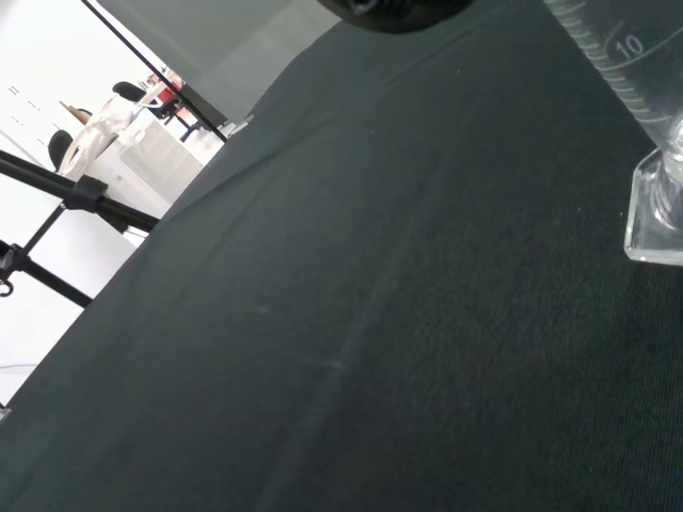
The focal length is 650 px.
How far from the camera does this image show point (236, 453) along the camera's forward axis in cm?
24.8

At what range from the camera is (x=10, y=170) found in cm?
78.1

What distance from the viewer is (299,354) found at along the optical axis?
0.270 metres

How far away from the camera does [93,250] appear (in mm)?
2357

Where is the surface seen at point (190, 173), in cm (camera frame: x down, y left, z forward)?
(-36.9, 67.7, 287.1)

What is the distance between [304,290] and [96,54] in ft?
21.517

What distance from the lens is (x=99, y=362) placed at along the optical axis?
483 mm

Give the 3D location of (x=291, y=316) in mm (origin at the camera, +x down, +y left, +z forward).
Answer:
(28, 25, 303)

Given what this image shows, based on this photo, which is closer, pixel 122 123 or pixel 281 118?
pixel 281 118

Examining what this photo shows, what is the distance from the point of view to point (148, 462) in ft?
0.973

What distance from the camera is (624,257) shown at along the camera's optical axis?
178 millimetres

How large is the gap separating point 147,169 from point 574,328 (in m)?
2.747

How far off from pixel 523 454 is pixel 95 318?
20.94 inches

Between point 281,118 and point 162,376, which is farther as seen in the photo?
point 281,118

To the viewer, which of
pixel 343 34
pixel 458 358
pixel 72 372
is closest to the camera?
pixel 458 358

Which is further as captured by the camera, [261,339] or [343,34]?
[343,34]

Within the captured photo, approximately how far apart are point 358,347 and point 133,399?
187 millimetres

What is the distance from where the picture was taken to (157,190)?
2.745m

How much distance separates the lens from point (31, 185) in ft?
2.580

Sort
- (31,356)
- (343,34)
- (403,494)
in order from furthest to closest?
(31,356), (343,34), (403,494)

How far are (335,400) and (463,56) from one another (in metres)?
0.260

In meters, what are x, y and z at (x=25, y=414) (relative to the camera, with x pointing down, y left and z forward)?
(0.127, 0.257, 0.531)

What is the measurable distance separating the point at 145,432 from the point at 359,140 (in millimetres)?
224
